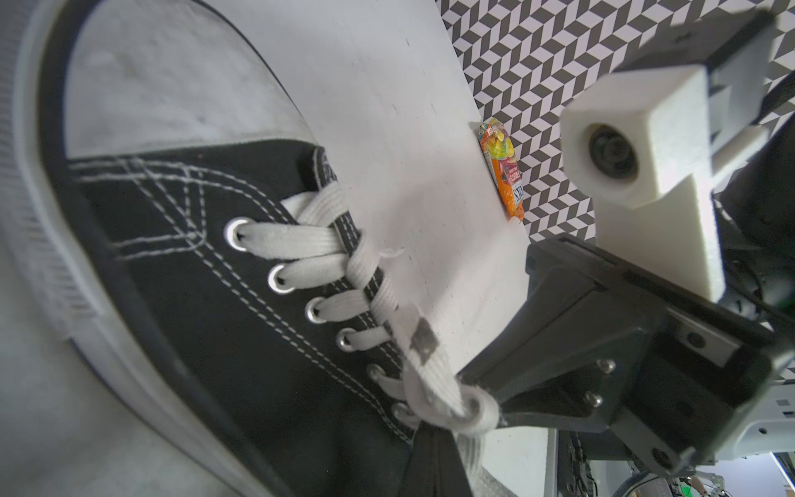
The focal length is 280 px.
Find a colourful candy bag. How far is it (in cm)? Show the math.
Location: (495, 142)
Edges: (486, 121), (524, 217)
Span in pixels = sqrt((524 - 486)**2 + (217 - 121)**2) = 103 px
Actual span ~ 16.8 cm
Depth = focal length * actual span / span in pixels = 280 * 16.8 / 103 = 45.7 cm
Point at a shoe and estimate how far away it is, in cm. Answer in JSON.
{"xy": [197, 261], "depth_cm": 6.8}
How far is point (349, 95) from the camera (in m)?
0.21
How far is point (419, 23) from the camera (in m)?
0.41
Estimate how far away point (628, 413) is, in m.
0.12
